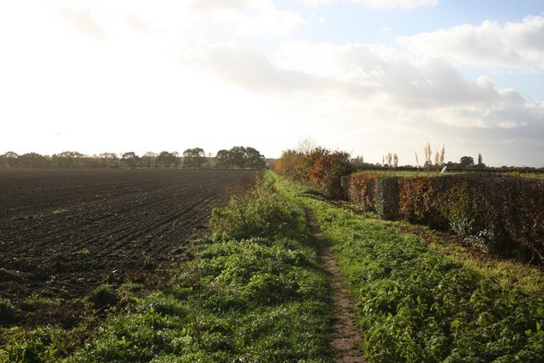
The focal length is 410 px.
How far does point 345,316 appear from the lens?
25.6 feet

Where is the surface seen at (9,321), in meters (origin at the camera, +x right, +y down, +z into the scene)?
(-4.85, 2.58, 7.57)

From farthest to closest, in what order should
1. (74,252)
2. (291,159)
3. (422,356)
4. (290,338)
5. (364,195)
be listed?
(291,159), (364,195), (74,252), (290,338), (422,356)

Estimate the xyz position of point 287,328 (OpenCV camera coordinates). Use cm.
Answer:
(26, 250, 702)

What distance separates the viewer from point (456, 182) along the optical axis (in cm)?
1423

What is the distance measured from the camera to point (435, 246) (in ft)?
40.9

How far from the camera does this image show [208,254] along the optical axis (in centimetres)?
1267

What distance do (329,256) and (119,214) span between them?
1456cm

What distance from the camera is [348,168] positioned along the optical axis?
3335 centimetres

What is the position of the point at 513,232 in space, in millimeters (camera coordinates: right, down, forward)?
(6431, 1349, 10953)

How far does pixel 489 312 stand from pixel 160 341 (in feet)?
16.5

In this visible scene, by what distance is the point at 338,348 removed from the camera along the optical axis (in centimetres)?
644

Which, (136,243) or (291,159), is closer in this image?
(136,243)

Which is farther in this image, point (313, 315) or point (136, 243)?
point (136, 243)

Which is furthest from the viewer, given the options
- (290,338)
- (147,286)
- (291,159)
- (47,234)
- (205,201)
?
(291,159)

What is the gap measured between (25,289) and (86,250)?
3996 millimetres

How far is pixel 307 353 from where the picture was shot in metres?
6.15

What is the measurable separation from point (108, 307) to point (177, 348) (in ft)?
9.53

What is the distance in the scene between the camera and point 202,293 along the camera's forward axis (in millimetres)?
8830

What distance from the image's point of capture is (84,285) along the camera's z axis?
9.85 meters

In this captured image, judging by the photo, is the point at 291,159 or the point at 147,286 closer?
the point at 147,286

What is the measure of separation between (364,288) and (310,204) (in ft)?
59.2

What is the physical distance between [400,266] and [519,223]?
3.80 metres
